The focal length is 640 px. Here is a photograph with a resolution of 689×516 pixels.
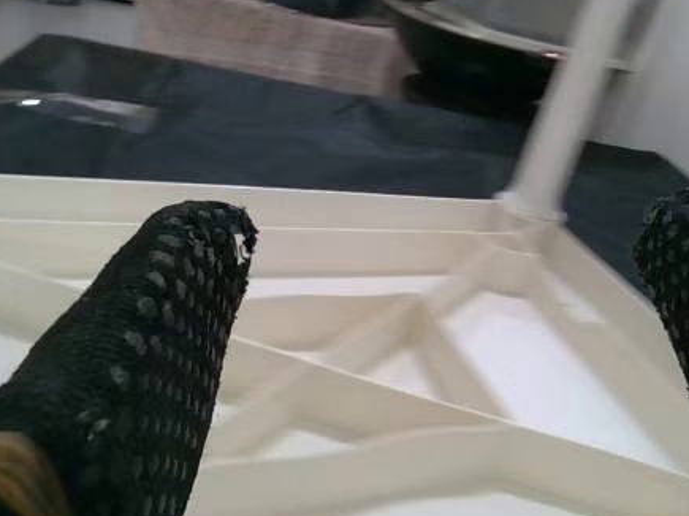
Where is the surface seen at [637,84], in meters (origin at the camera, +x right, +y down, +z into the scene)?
(0.451, -0.266, 0.940)

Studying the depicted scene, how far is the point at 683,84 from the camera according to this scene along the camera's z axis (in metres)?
0.846

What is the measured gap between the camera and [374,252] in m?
0.437

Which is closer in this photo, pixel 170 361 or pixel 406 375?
pixel 170 361

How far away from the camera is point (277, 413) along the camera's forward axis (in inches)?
11.24

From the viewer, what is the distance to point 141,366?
0.224 ft

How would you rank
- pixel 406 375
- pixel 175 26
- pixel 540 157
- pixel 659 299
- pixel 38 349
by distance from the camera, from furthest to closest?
pixel 175 26 > pixel 540 157 > pixel 406 375 > pixel 659 299 > pixel 38 349

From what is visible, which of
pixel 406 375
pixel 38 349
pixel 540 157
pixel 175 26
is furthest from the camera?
pixel 175 26

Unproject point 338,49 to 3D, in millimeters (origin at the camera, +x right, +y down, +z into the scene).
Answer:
(-10, -401, 1216)

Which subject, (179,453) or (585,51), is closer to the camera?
(179,453)

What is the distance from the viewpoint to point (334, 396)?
29.8cm

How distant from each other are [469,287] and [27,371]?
37.9 cm

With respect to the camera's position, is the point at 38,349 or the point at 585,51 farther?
the point at 585,51

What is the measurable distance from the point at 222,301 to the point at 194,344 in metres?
0.012

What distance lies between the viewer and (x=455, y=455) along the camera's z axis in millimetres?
290

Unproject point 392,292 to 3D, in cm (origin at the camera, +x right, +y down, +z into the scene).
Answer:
(2.9, 1.9, 37.6)

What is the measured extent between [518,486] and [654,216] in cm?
23.4

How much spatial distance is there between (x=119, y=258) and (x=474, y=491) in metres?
0.254

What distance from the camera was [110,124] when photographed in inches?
22.21

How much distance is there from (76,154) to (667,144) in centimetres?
76.1

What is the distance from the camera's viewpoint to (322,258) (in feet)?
1.387

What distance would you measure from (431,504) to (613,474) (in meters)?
0.085

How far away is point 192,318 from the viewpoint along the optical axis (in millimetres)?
81
